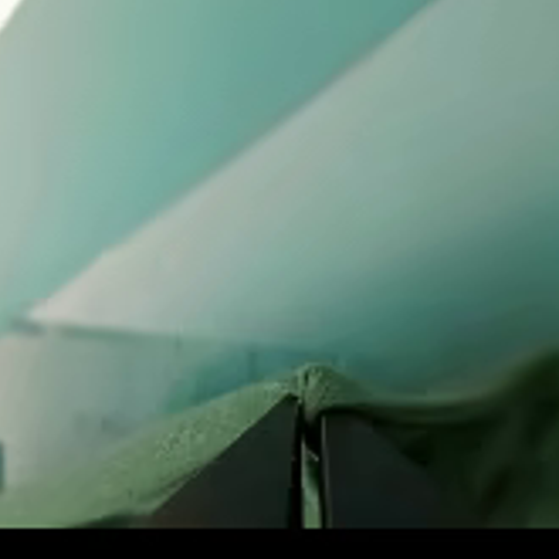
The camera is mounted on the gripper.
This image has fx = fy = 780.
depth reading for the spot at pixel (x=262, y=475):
12.2cm
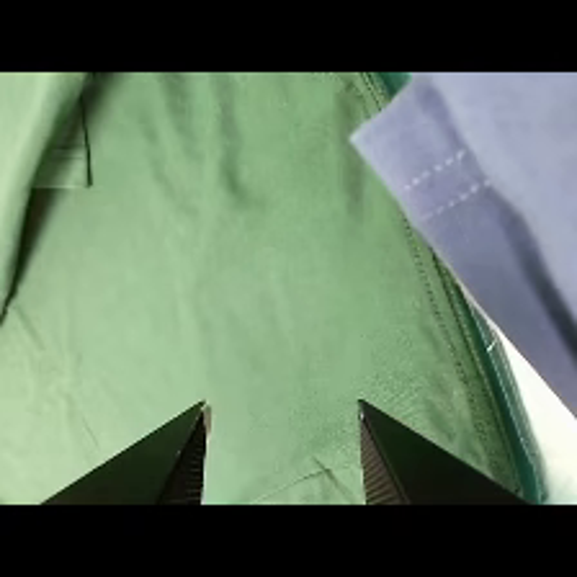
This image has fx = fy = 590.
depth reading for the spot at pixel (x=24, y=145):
30.1cm
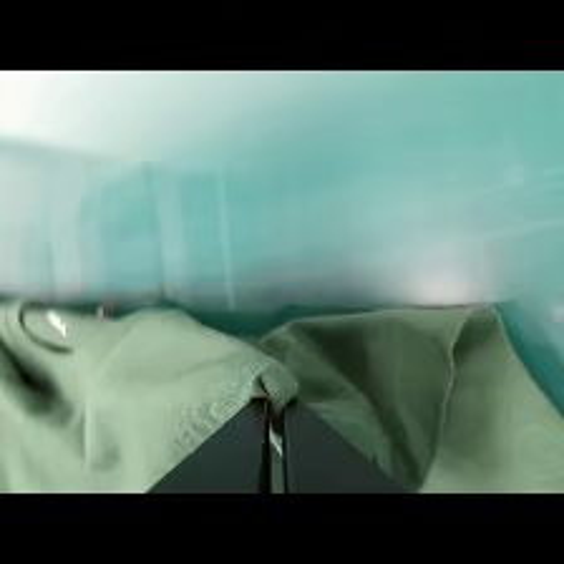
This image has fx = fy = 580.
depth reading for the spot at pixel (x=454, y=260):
21.9cm
